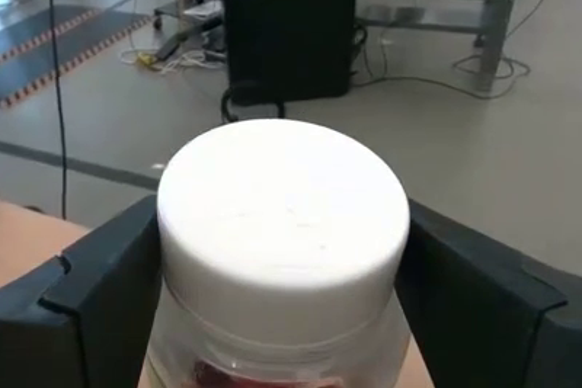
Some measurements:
[request] Jaw opening for the white cap?
A. 4.4 centimeters B. 15.4 centimeters C. 8.3 centimeters D. 28.6 centimeters
[reply] A
